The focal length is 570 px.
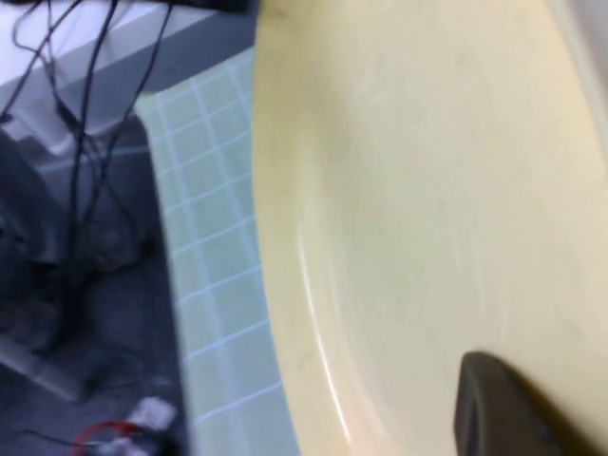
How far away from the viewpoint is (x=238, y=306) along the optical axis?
42.6 cm

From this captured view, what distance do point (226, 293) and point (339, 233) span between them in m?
0.241

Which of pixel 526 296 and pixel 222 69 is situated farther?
pixel 222 69

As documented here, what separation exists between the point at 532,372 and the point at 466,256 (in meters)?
0.033

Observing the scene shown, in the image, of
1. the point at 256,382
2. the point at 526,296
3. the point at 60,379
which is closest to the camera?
the point at 526,296

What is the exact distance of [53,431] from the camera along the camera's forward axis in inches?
47.66

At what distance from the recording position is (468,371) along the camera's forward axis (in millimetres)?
107

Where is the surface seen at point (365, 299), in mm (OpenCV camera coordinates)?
(22, 20, 197)

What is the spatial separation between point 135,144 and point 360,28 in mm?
1555

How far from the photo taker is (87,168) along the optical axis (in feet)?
5.215

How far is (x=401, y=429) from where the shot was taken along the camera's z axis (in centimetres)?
18.2

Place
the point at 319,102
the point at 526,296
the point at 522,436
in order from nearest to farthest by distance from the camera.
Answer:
the point at 522,436 < the point at 526,296 < the point at 319,102

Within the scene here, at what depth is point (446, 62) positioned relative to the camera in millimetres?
129

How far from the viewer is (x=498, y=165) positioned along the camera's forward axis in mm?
116

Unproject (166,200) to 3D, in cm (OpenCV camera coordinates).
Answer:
(-11.9, -3.5, 50.8)

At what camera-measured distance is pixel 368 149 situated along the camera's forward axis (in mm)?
179

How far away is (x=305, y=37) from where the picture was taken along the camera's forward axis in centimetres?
19.7

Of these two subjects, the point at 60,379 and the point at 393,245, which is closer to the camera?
the point at 393,245

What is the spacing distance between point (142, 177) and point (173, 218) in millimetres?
1116

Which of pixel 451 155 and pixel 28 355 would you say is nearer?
pixel 451 155

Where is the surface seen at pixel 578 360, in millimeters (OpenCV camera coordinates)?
(44, 19, 93)

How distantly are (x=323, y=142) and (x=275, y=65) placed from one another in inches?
1.31
